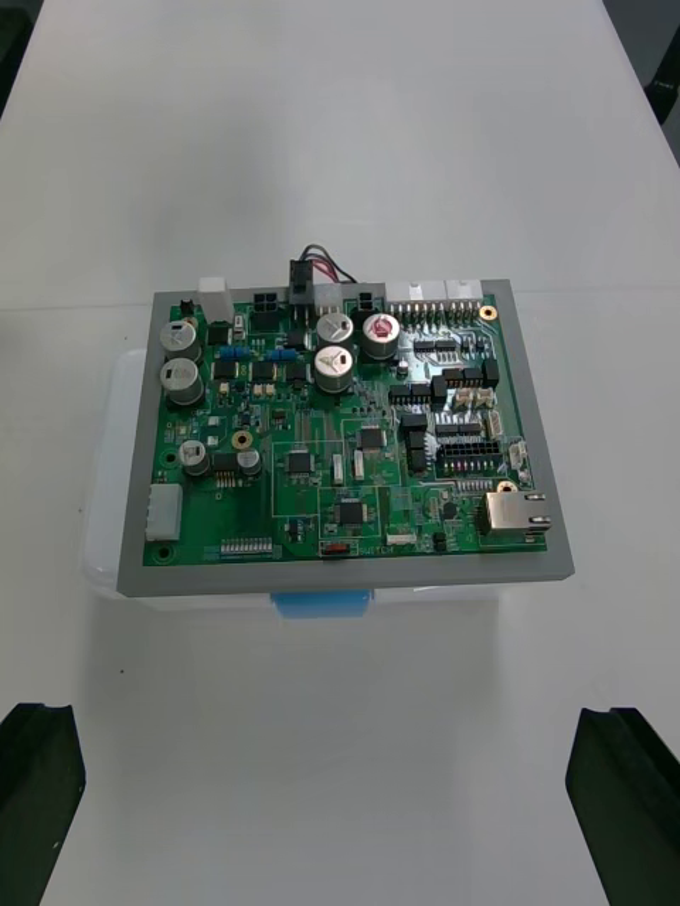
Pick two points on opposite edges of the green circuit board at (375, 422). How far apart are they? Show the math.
Physical size ≈ 16.9 cm
Opposite edges: (158, 431), (519, 417)
Size in the image = √((519 - 158)² + (431 - 417)²) = 361 px
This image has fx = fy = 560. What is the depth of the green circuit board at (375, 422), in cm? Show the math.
Distance from the camera = focal length · physical size / size in the image = 560 · 16.9 / 361 = 26.2 cm
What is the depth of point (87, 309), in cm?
47.6
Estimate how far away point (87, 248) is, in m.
0.509
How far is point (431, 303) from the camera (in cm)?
28.0
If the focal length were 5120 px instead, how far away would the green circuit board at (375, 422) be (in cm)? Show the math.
Distance from the camera = focal length · physical size / size in the image = 5120 · 16.9 / 361 = 239.7 cm
